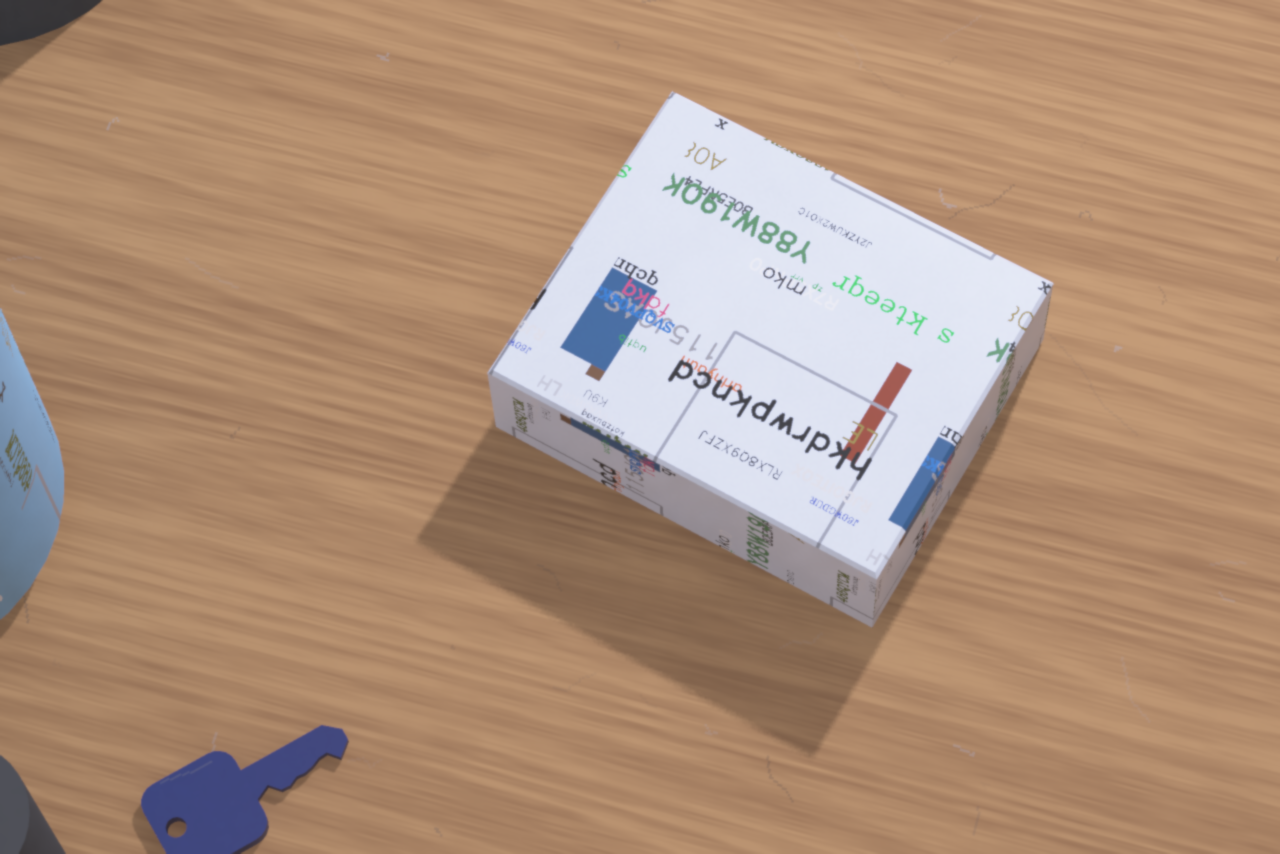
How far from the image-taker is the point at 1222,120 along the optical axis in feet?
2.441

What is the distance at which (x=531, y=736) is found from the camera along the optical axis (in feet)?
2.282

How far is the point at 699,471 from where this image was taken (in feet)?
2.252

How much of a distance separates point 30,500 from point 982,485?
0.605ft

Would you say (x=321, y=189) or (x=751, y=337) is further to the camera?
(x=321, y=189)

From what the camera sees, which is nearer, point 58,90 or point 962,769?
point 962,769

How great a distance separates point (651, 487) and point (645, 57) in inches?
4.03

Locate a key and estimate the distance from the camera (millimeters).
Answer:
(231, 794), 689 millimeters

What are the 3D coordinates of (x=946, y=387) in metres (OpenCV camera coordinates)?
(0.058, -0.008, 0.692)

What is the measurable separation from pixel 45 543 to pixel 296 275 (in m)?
0.077

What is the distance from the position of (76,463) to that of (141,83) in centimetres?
8.6

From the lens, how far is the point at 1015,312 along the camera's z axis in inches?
27.46

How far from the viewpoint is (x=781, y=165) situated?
28.01 inches

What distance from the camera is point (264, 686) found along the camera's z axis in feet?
2.300

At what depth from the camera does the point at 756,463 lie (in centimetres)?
68.7

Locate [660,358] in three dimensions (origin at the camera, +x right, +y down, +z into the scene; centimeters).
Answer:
(0.4, -1.3, 69.6)

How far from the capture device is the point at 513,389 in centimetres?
69.6
